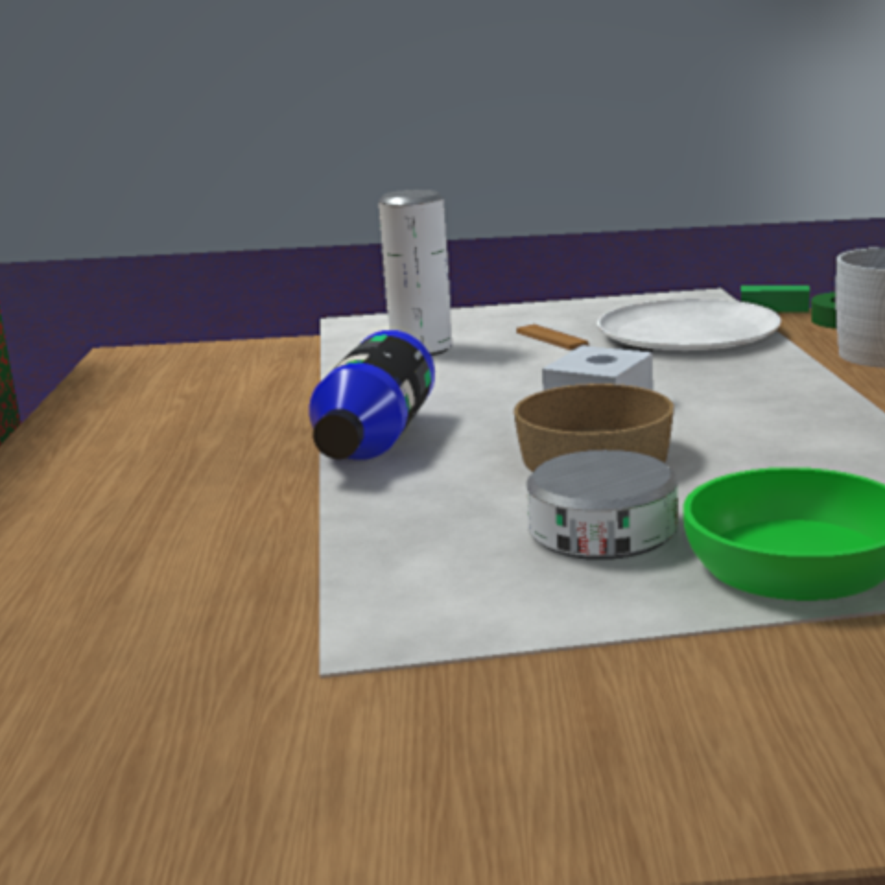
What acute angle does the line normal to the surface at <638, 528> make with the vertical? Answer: 90°.
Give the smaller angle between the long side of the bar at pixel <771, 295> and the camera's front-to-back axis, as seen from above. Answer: 77°.
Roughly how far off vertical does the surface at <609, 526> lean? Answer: 0°.
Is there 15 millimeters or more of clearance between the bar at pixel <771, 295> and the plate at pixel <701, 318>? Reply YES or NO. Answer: NO.
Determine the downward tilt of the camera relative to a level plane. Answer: 19°.
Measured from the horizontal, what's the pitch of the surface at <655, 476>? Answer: 1°.
